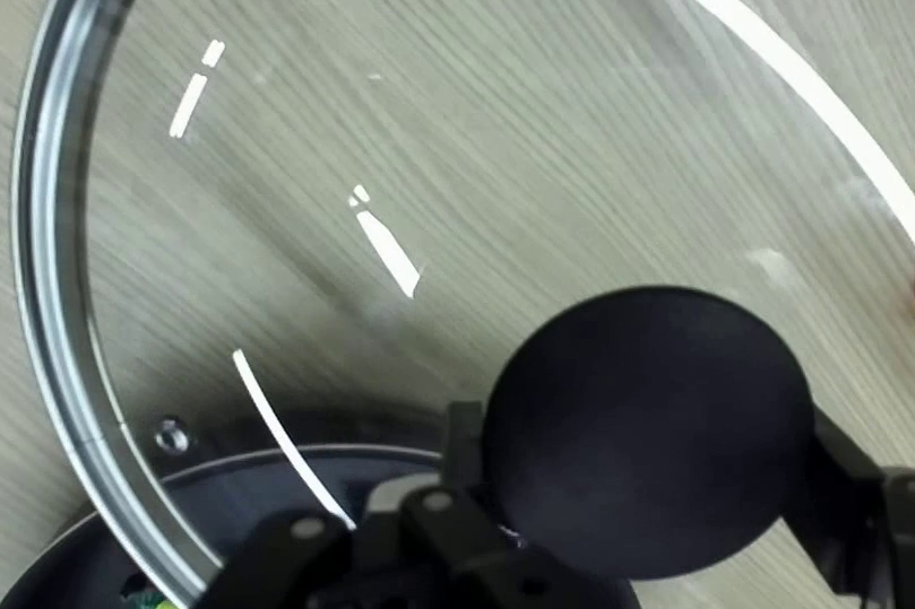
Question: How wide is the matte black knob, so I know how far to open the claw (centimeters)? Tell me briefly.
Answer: The breadth of the matte black knob is about 5.7 centimeters.

